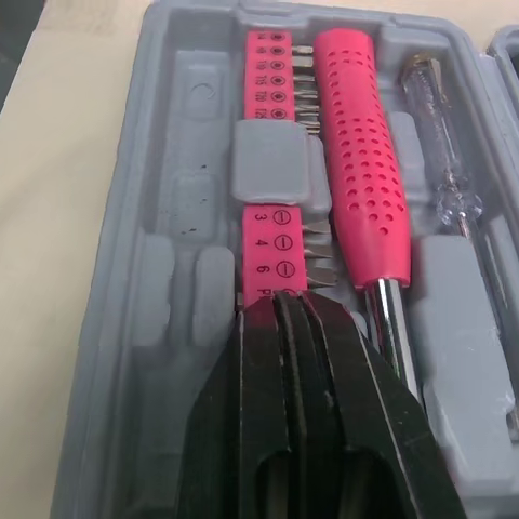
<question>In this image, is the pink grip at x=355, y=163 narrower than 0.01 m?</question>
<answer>no</answer>
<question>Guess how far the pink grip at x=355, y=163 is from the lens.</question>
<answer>about 12.4 cm</answer>
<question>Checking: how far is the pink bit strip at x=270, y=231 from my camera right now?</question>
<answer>about 11.3 cm</answer>
